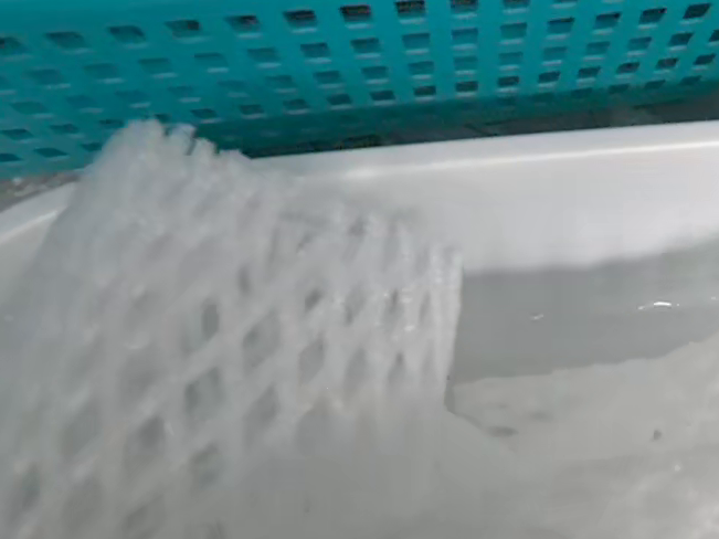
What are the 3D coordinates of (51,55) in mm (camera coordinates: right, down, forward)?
(-55, -38, 165)

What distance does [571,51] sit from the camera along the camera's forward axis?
6.71 inches

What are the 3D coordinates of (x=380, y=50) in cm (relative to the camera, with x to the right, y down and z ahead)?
(0.6, -4.4, 16.8)

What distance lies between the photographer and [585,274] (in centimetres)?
17.9

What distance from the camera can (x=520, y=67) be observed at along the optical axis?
0.583ft

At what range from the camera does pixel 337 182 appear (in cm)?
15.6

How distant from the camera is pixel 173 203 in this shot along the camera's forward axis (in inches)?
6.07

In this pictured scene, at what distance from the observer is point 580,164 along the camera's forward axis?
149 mm

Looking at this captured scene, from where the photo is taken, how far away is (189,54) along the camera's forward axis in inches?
6.61

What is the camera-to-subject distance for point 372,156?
0.156 m

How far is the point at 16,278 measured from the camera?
0.525 ft
